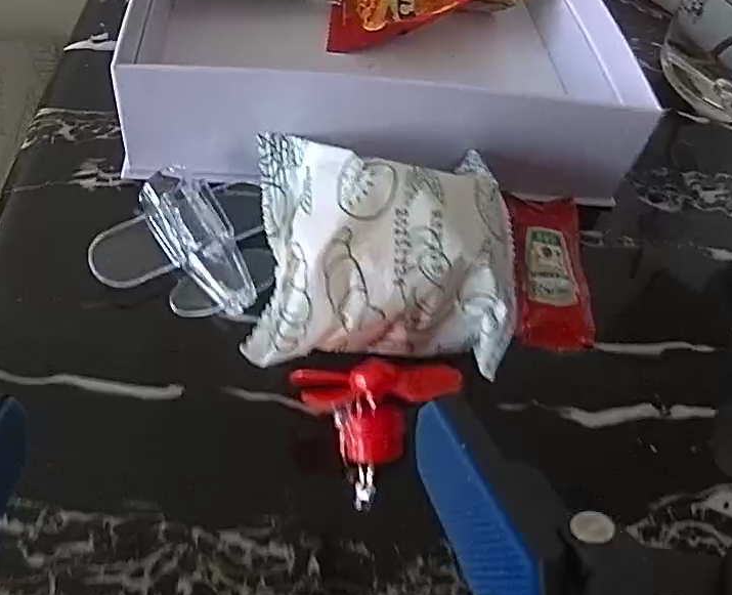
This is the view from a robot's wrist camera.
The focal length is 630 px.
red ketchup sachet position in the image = (x=549, y=273)
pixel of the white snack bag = (x=383, y=263)
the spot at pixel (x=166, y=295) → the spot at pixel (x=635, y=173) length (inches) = 9.3
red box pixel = not in the image
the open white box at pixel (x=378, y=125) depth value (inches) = 9.1
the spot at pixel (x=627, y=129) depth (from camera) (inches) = 9.5
